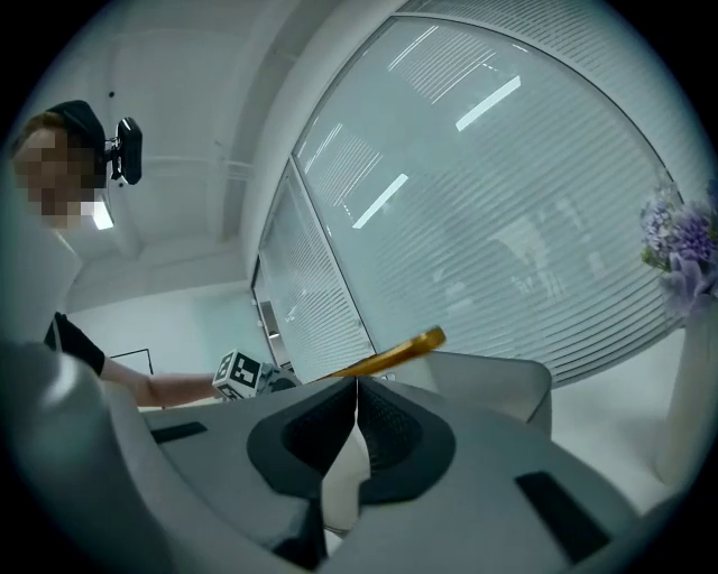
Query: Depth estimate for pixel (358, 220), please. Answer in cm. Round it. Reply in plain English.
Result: The z-distance from the camera to pixel (358, 220) is 65 centimeters.
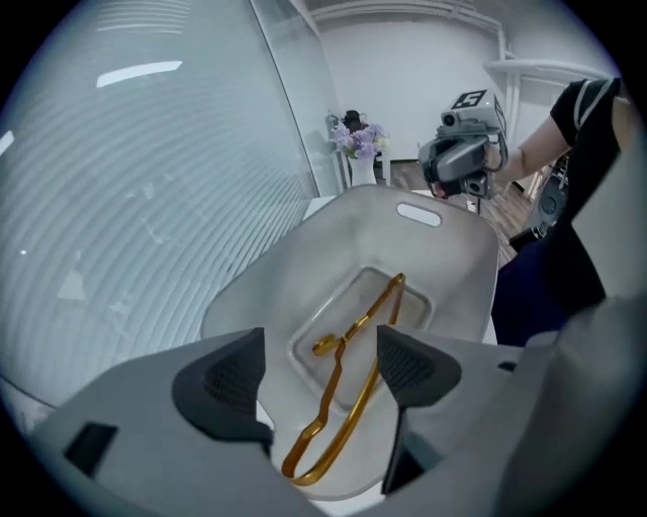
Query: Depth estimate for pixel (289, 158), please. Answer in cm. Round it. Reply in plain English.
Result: The z-distance from the camera to pixel (289, 158) is 58 centimeters.
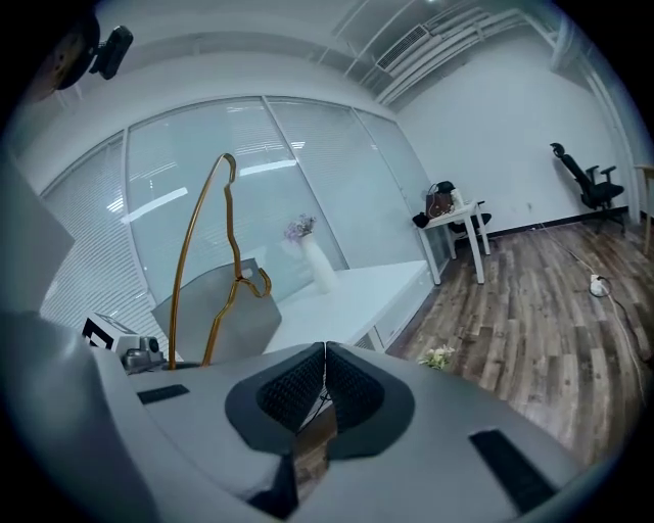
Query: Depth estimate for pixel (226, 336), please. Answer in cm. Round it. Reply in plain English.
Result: The z-distance from the camera to pixel (226, 336) is 31 centimeters.
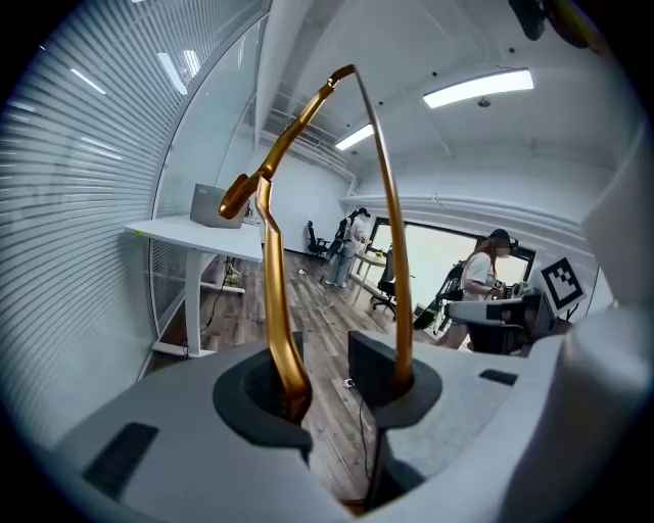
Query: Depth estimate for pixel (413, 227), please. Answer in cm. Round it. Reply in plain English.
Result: The z-distance from the camera to pixel (413, 227) is 323 centimeters.
